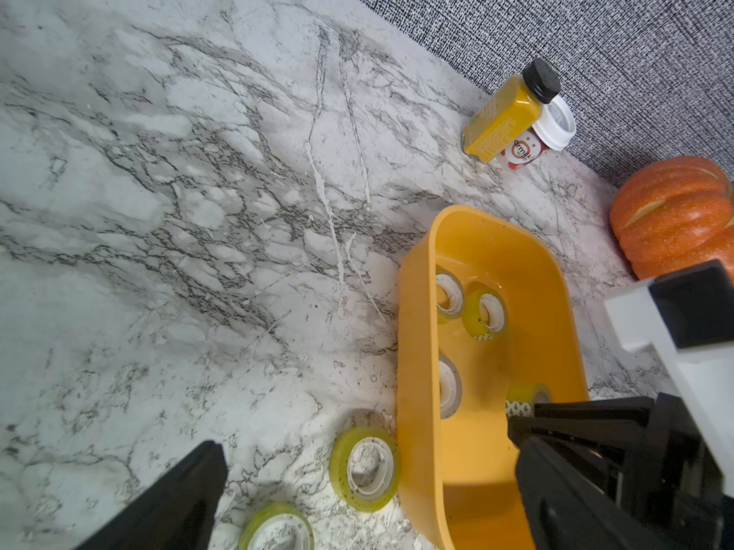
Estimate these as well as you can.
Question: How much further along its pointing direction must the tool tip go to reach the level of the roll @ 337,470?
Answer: Looks like 6.0 centimeters.

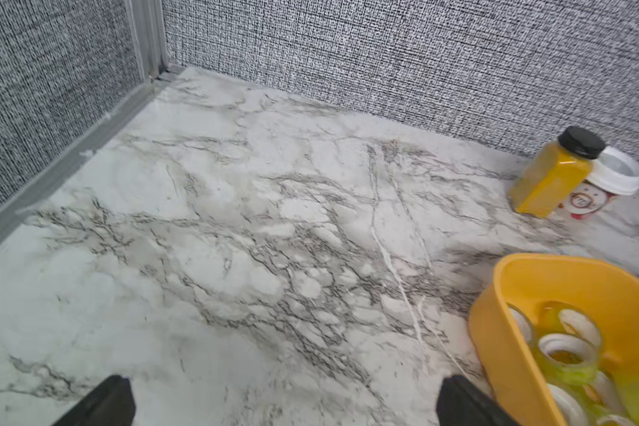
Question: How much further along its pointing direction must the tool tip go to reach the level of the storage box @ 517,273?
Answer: Looks like 16.3 centimeters.

